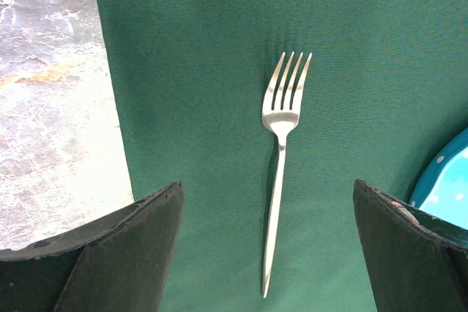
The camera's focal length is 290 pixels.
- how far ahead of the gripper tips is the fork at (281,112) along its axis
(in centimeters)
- 7cm
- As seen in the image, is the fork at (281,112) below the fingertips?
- no
